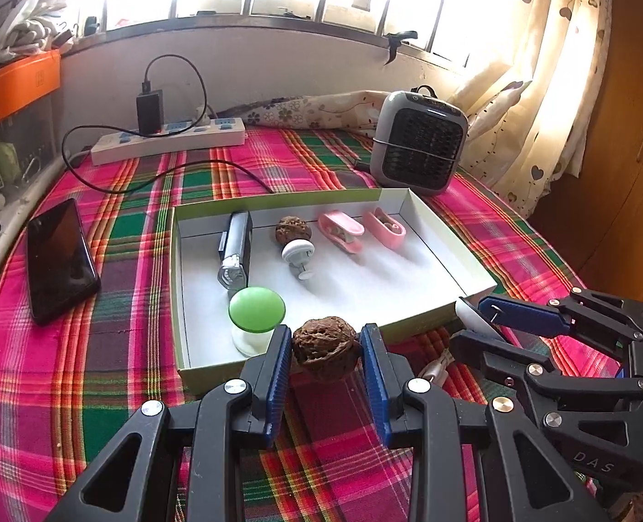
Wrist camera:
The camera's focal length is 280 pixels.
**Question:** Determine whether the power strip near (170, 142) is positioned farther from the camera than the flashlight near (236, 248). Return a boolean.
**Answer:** True

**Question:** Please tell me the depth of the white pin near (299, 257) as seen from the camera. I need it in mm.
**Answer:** 218 mm

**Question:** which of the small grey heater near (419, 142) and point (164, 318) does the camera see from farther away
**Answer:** The small grey heater near (419, 142)

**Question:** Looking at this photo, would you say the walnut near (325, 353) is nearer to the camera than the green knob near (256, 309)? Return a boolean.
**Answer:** True

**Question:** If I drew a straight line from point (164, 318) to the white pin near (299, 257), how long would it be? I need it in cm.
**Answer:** 11.2 cm

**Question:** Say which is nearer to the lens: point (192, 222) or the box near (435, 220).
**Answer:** Point (192, 222)

